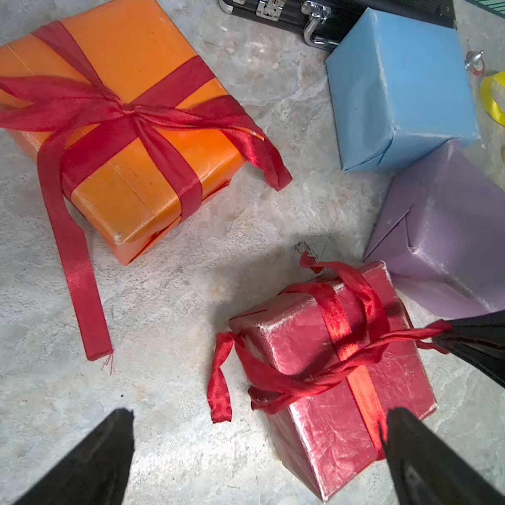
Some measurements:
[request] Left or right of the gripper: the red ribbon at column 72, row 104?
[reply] left
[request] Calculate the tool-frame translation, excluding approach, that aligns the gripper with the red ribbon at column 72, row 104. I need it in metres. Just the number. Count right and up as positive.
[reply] [-0.115, 0.089]
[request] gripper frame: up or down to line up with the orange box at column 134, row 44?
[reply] up
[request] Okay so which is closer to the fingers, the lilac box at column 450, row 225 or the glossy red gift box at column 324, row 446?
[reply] glossy red gift box
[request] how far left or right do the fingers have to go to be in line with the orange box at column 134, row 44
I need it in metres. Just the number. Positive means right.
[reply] -0.088
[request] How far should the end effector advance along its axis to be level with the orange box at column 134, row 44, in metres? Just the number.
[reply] 0.180
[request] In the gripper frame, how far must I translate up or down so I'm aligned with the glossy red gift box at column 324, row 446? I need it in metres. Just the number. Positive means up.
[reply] -0.121
